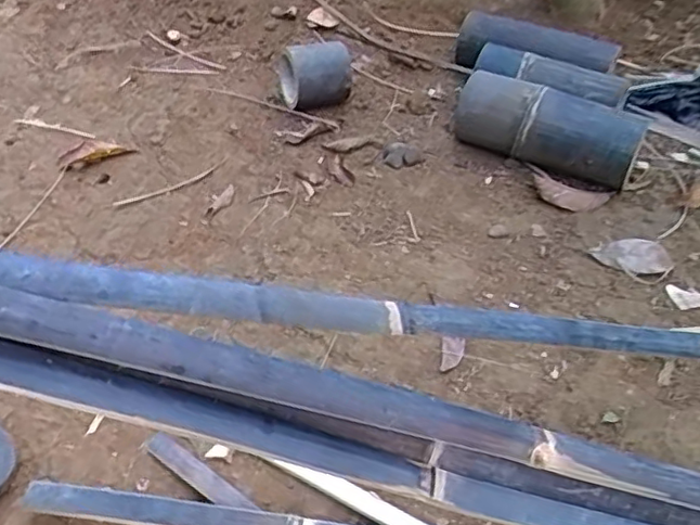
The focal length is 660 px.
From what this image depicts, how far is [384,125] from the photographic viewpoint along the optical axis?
1044 millimetres

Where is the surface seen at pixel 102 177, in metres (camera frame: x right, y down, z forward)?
(-0.333, -0.114, 0.889)

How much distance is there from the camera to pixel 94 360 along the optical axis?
0.385 metres

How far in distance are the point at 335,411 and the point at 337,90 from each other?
27.47 inches

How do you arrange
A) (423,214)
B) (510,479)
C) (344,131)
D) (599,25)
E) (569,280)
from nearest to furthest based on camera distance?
1. (510,479)
2. (569,280)
3. (423,214)
4. (344,131)
5. (599,25)

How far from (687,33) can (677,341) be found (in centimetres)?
88.4

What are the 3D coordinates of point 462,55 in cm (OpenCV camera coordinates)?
(18.6, -34.3, 109.8)

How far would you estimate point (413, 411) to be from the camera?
1.453 feet

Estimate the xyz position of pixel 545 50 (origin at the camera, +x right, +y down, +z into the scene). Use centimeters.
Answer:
(31.1, -33.7, 105.3)

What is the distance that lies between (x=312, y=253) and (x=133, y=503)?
36.5cm

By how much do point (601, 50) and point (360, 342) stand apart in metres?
0.659

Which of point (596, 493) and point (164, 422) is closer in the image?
point (164, 422)

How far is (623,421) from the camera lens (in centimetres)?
66.2

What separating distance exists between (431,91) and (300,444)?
79.9 centimetres

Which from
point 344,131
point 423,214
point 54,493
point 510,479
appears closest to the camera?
point 510,479

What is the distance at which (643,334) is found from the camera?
58.6 centimetres

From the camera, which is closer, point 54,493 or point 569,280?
point 54,493

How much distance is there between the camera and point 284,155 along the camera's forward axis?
96.3 cm

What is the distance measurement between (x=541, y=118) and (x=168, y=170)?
0.526 metres

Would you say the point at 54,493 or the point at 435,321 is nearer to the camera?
the point at 435,321

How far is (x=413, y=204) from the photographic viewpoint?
900 mm

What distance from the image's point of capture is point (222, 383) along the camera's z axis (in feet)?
1.314

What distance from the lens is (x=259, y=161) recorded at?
94.7 centimetres
